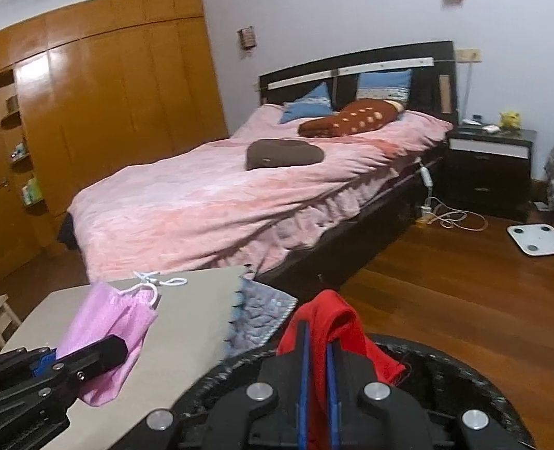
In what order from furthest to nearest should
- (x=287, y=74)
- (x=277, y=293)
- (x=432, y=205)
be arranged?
(x=287, y=74), (x=432, y=205), (x=277, y=293)

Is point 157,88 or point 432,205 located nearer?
point 432,205

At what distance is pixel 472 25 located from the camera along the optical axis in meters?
1.39

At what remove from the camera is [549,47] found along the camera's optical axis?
1.07 m

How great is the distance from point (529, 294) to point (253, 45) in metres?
3.12

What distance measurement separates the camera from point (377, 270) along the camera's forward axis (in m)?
1.31

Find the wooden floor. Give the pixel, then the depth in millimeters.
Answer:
(523,317), 816 millimeters

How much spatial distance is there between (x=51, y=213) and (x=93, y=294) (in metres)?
3.31

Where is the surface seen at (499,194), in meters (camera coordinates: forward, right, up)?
(1.405, 1.191, 0.191)

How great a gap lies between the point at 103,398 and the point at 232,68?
3.68 m

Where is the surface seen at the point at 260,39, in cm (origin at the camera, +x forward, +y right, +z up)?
(278.8, -22.0, 185.5)

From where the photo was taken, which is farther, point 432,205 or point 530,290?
point 432,205

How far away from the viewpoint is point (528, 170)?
121.7cm

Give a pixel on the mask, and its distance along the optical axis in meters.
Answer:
[107,328], 0.163 meters

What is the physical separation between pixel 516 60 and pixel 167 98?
328.3cm

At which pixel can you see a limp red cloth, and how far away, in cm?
(342, 328), 10.9 cm

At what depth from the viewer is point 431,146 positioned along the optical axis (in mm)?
1582

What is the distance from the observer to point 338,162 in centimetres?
120.1

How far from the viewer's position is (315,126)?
1690 mm

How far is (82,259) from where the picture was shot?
2421 millimetres
